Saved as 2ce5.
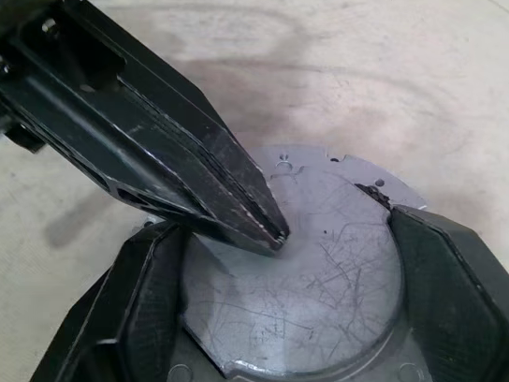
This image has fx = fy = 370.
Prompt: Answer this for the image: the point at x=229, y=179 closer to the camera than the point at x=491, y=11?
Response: Yes.

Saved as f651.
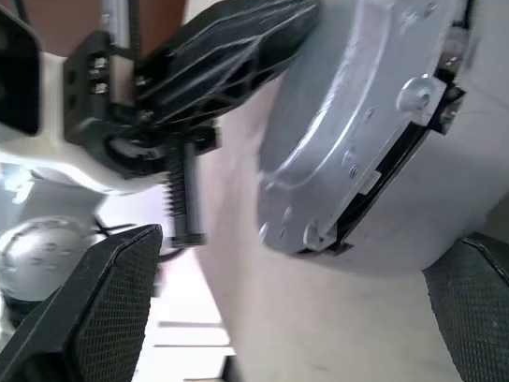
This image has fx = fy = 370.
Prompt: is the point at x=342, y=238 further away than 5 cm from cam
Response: Yes.

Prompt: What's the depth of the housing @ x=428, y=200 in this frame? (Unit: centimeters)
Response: 7

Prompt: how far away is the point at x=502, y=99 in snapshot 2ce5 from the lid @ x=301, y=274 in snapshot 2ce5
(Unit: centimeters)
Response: 16

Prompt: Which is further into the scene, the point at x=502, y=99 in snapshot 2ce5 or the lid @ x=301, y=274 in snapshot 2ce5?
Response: point at x=502, y=99 in snapshot 2ce5

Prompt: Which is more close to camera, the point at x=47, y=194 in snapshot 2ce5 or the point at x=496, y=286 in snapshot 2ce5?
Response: point at x=496, y=286 in snapshot 2ce5

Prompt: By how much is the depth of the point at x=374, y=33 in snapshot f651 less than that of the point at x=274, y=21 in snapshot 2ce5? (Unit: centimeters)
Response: 15

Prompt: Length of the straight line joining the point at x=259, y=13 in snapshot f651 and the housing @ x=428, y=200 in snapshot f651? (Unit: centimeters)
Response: 7

